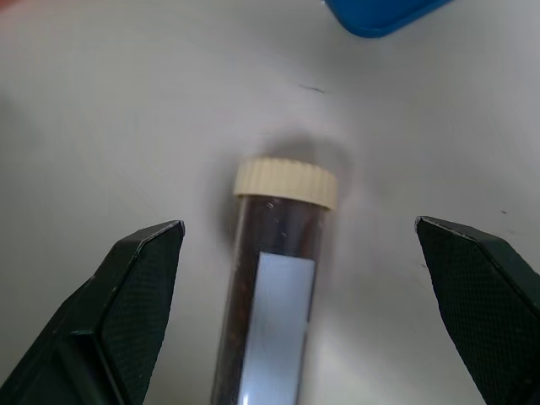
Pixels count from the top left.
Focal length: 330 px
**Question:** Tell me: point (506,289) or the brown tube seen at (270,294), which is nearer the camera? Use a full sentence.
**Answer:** Measured from the camera, the closer of point (506,289) and the brown tube seen at (270,294) is point (506,289).

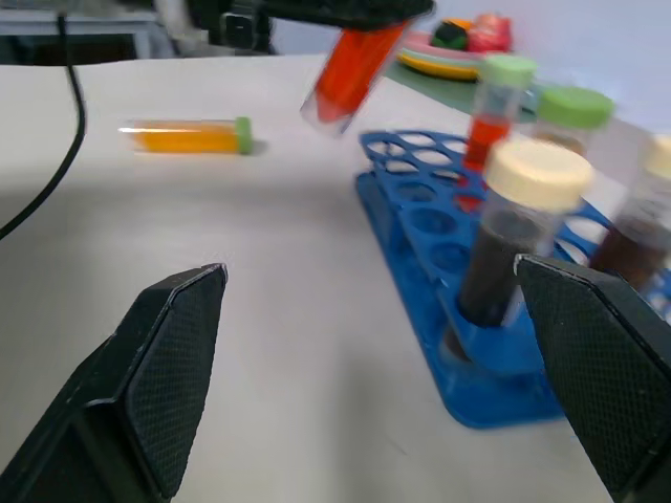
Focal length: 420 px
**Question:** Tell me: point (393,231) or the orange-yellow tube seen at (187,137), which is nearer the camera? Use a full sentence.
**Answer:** Measured from the camera, the closer of point (393,231) and the orange-yellow tube seen at (187,137) is point (393,231).

